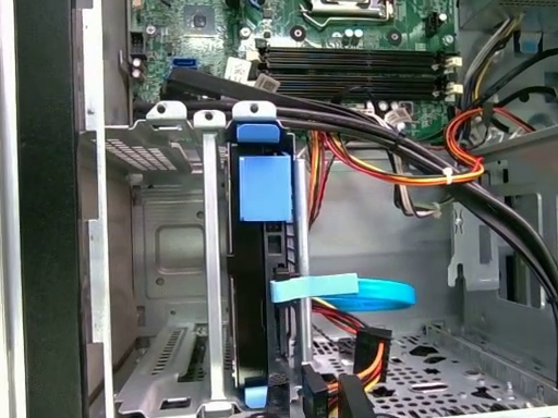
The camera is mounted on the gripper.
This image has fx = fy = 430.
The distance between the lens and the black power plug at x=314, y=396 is 15.3 cm.
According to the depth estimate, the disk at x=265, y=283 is 17.7 cm from the camera.
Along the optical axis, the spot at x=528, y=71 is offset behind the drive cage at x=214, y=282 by 18.1 cm.
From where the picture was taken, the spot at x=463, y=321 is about 34.0 cm away.
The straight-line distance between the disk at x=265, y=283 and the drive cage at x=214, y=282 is 2.1 cm.
